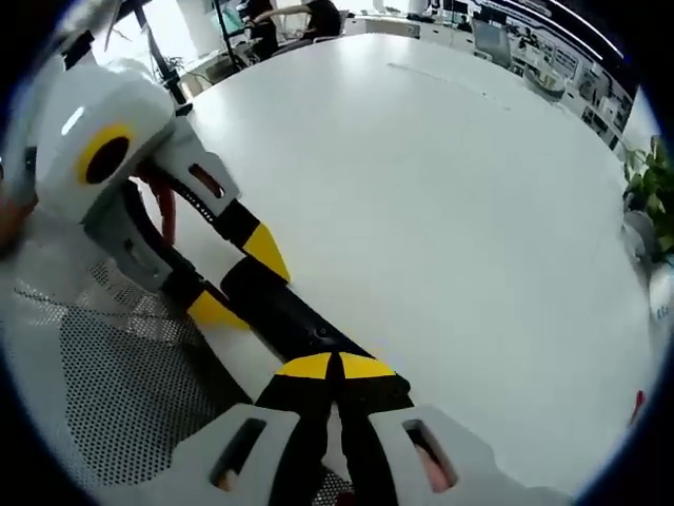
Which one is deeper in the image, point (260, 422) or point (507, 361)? point (507, 361)
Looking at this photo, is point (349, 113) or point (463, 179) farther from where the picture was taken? point (349, 113)
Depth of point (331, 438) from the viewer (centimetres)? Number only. 10.6
